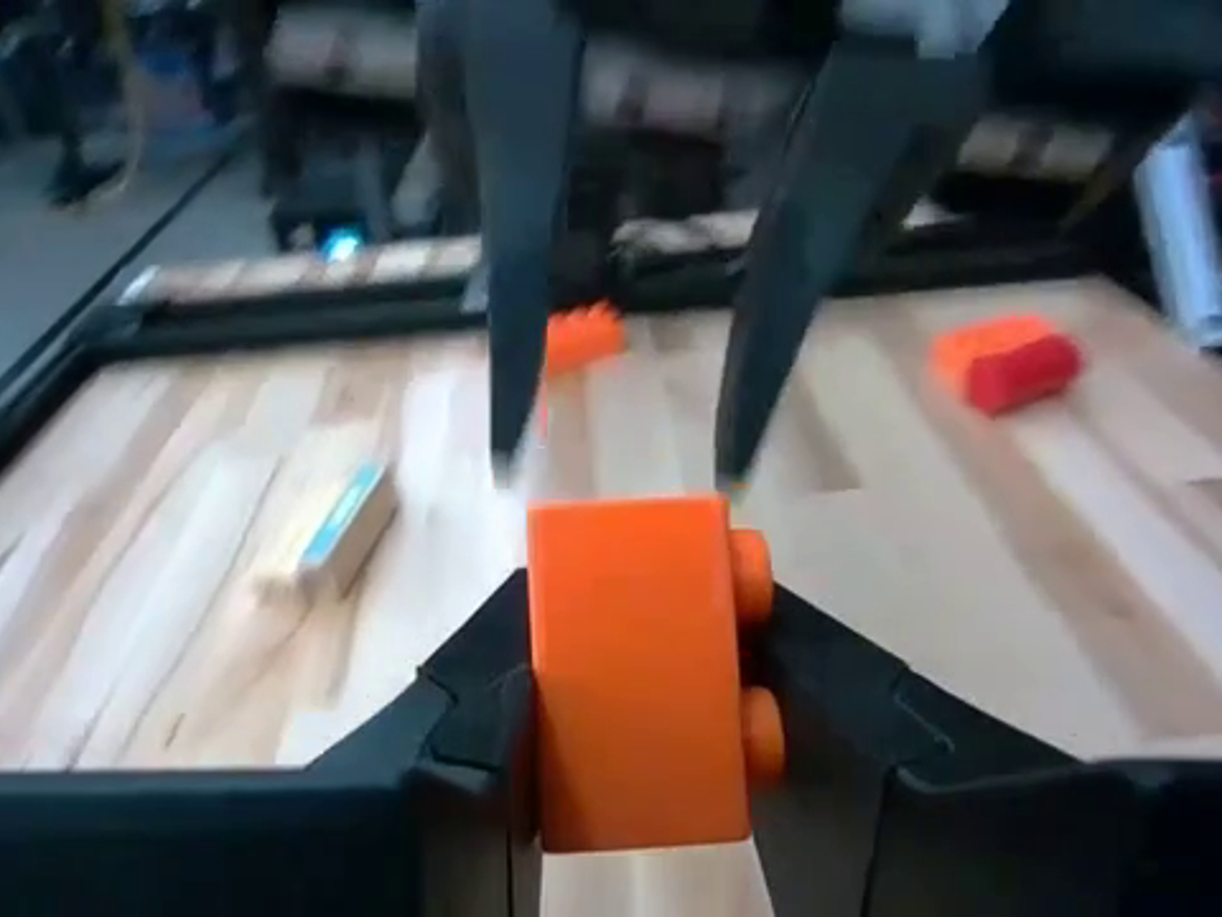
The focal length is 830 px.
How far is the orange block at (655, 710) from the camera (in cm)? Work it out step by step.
True span ≈ 3.0 cm
Edge pixels: (645, 501), (663, 844)
Span in pixels = √((663 - 645)² + (844 - 501)²) = 343 px
Distance from the camera = focal length × true span / span in pixels = 830 × 3.0 / 343 = 7.3 cm
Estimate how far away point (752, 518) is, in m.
0.401
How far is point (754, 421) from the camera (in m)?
0.144
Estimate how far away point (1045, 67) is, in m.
0.145
